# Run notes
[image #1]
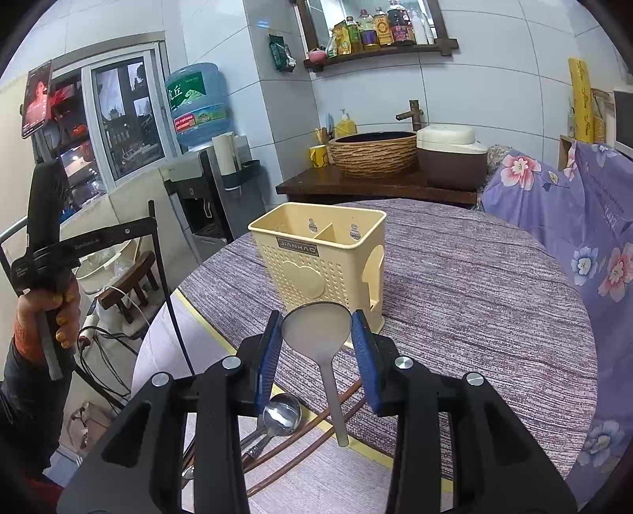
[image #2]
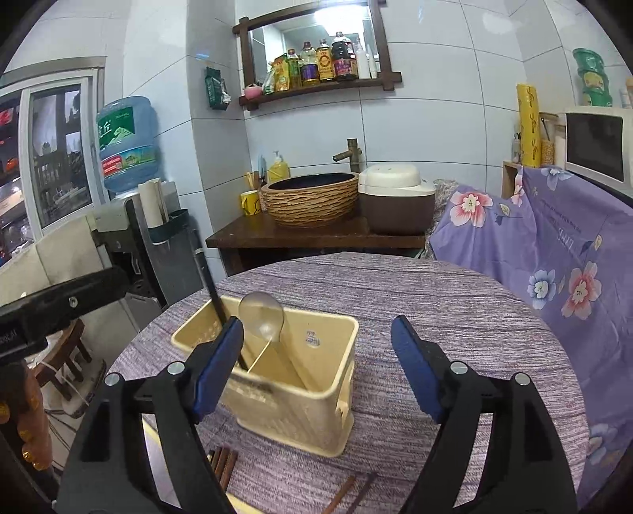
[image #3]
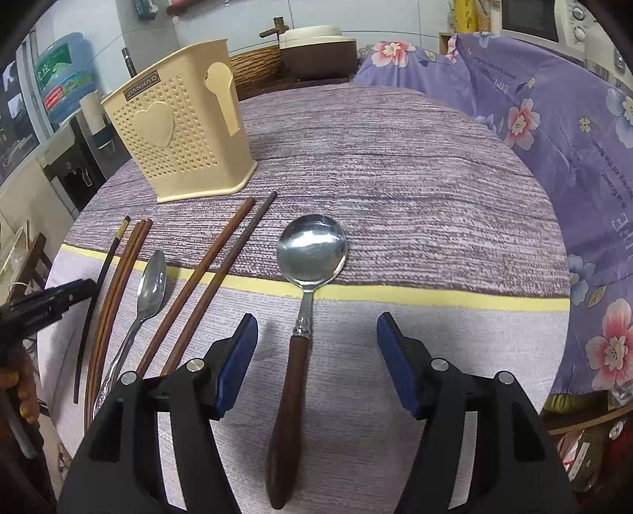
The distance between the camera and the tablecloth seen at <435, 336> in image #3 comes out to 115 millimetres.
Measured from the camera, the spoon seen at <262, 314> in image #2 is 185 millimetres away.
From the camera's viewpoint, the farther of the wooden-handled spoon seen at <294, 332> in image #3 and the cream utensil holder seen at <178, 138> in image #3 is the cream utensil holder.
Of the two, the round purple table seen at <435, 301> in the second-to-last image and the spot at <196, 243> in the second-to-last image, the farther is the round purple table seen at <435, 301> in the second-to-last image.
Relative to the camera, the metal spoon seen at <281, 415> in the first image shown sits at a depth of 207 millimetres.
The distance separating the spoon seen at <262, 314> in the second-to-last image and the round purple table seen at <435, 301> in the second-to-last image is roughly 329 millimetres.
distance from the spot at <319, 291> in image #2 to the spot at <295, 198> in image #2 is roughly 380 millimetres
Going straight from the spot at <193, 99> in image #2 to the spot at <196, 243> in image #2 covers 871 millimetres.
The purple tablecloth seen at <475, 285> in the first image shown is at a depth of 316 millimetres.
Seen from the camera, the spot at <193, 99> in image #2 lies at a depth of 722 millimetres.
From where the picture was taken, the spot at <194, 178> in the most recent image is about 224 millimetres away.
